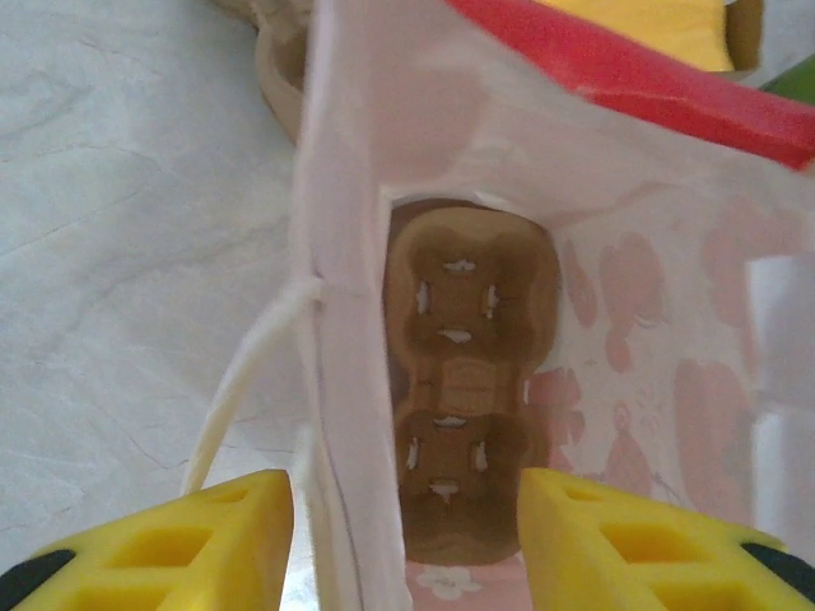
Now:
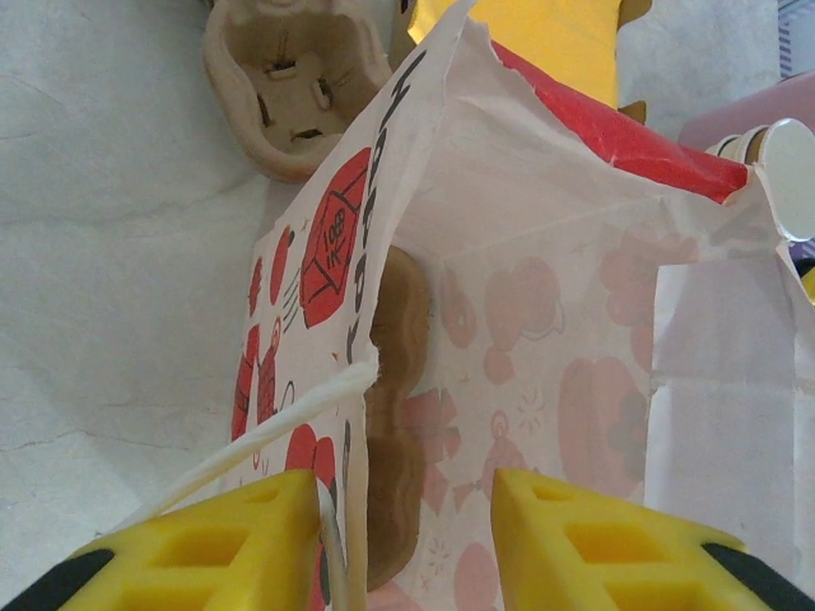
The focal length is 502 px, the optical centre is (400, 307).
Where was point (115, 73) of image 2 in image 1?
[190, 118]
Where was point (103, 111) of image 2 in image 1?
[187, 156]
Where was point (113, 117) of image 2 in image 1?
[197, 160]
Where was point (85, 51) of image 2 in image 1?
[163, 105]
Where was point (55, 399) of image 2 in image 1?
[197, 420]
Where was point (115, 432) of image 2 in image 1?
[250, 442]
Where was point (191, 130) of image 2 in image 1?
[265, 154]
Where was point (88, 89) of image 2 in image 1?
[171, 140]
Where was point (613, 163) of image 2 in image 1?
moved
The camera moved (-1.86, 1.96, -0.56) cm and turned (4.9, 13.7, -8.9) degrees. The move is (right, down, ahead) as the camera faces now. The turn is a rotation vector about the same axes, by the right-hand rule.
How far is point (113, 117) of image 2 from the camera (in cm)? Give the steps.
Same point in image 1: (197, 160)
Lens distortion: small
Corrected for the turn = (197, 160) rotated by (-4.9, -13.7, 8.9) degrees = (74, 147)
Parallax in x = 74 − 113 = -39 px
Pixels from centre = 74 − 400 = -326 px
Depth = (focal length × move right − pixels from centre × move ahead) ÷ parallax = (502 × (-1.86) − (-326) × (-0.56)) ÷ (-39) = (-933.72 − 182.56) ÷ (-39) = -1116.28 ÷ (-39) = 28.6 cm
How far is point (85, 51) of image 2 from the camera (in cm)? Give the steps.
Same point in image 1: (163, 105)
Lens distortion: small
Corrected for the turn = (163, 105) rotated by (-4.9, -13.7, 8.9) degrees = (45, 80)
Parallax in x = 45 − 85 = -40 px
Pixels from centre = 45 − 400 = -355 px
Depth = (focal length × move right − pixels from centre × move ahead) ÷ parallax = (502 × (-1.86) − (-355) × (-0.56)) ÷ (-40) = (-933.72 − 198.8) ÷ (-40) = -1132.52 ÷ (-40) = 28.3 cm
